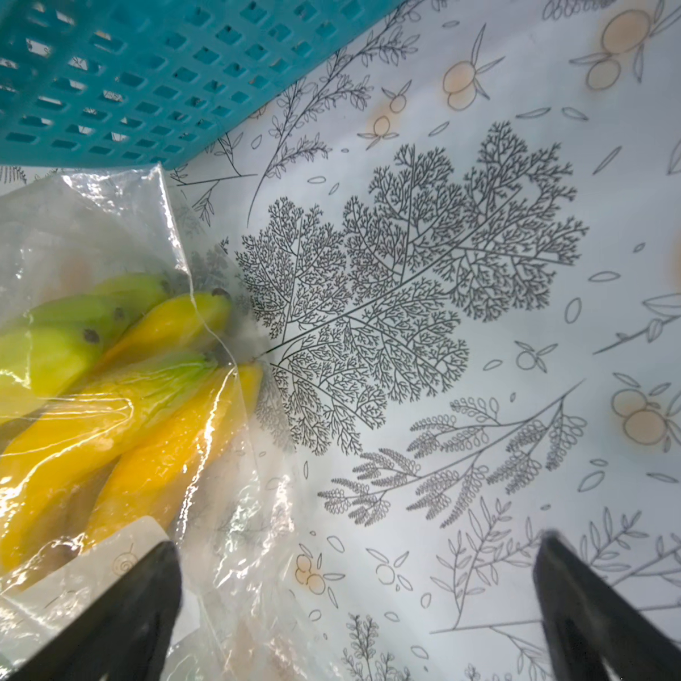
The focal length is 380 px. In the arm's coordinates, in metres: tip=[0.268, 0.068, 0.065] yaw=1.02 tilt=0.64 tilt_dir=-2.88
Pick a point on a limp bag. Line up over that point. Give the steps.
Limp bag: pixel (72, 381)
Where the gripper would land: (425, 481)
Error right in the picture ≈ -0.117 m
Error up in the picture ≈ 0.035 m
Picture right, in the arm's axes = (cos(yaw), sin(yaw)) = (cos(1.02), sin(1.02)) = (0.523, 0.852)
Picture up, in the arm's axes = (-sin(yaw), cos(yaw)) = (-0.852, 0.523)
Move = error right × picture right + error up × picture up = -0.117 × (0.523, 0.852) + 0.035 × (-0.852, 0.523) = (-0.091, -0.081) m
New position = tip + move = (0.268, 0.068) + (-0.091, -0.081) = (0.177, -0.013) m
Length of the move = √((-0.091)² + (-0.081)²) = 0.122 m
Lined up to begin with (within 0.02 m)? 0.122 ≥ 0.02, so no
